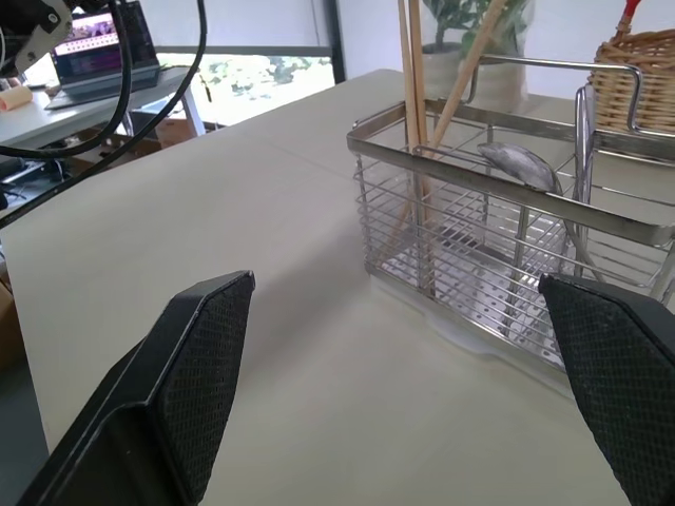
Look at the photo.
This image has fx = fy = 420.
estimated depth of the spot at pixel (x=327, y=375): 11.8 inches
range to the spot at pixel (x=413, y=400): 10.8 inches
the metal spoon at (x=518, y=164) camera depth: 8.3 inches
